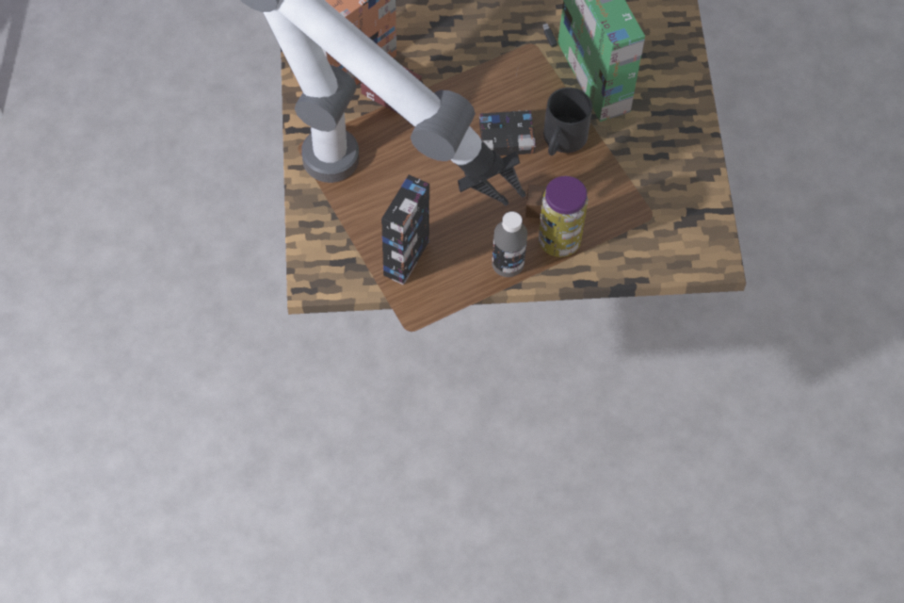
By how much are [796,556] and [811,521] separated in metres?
0.085

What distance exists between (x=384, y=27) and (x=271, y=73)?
1.143 meters

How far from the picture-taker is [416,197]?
267.2cm

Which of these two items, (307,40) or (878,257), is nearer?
(307,40)

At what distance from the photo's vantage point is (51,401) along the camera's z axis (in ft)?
11.854

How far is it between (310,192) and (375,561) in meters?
0.916

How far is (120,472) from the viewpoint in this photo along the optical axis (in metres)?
3.540

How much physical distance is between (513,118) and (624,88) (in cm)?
19.8

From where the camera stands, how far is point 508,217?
2.712 meters

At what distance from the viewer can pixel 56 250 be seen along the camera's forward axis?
3789 mm

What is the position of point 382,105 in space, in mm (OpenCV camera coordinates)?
(-121, -345, 2977)

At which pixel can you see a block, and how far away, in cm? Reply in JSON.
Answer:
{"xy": [535, 201], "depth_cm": 284.3}

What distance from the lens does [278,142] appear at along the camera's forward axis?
3.936 m

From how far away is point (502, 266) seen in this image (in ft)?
9.160

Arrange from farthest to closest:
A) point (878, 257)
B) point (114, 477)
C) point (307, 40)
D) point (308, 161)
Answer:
point (878, 257) > point (114, 477) > point (308, 161) > point (307, 40)

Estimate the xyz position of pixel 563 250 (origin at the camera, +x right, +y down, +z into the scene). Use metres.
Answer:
(0.185, -0.085, 2.813)

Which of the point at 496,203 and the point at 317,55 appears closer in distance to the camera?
the point at 317,55

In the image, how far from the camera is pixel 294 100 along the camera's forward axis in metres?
2.981
